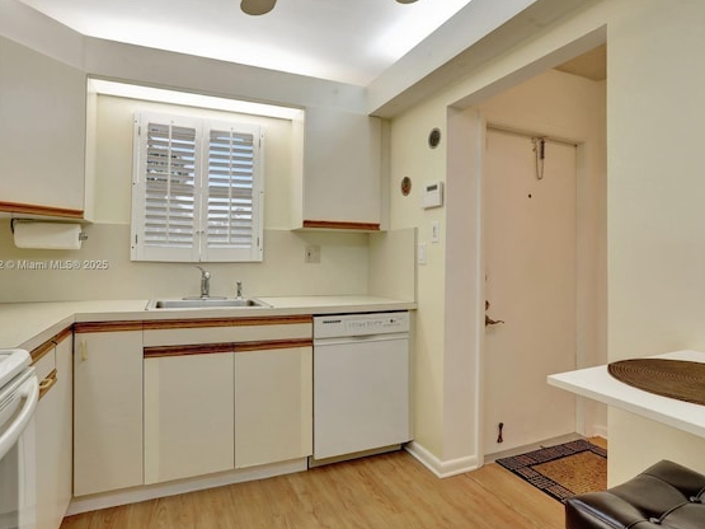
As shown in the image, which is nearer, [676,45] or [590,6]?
[676,45]

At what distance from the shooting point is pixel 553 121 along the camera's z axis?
8.77 feet

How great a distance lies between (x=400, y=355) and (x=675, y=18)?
6.46ft

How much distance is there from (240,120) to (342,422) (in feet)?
6.88

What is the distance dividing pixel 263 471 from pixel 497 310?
1697 millimetres

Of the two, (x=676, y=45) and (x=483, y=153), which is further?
(x=483, y=153)

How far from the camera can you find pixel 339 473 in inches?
91.1

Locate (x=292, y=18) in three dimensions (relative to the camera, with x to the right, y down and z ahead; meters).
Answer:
(-0.32, -1.33, 2.19)

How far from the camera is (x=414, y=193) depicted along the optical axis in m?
2.59

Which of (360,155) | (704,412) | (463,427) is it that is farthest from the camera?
(360,155)

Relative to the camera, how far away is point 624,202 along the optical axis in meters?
1.42

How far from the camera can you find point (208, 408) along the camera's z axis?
6.90 ft

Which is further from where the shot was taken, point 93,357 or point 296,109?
point 296,109

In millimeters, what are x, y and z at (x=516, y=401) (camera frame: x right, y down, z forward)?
(1066, 888, 2629)

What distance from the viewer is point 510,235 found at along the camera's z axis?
8.59 ft

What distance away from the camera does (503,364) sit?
8.51ft

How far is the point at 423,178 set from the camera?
2.50 m

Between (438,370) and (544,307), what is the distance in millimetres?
938

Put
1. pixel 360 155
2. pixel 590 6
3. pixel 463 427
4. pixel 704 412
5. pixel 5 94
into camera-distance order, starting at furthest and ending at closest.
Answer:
pixel 360 155 → pixel 463 427 → pixel 5 94 → pixel 590 6 → pixel 704 412

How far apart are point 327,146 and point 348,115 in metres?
0.28

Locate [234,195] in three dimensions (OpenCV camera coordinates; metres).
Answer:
(-0.80, -0.47, 2.75)

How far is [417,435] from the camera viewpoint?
2.54 metres

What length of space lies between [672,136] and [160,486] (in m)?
2.64
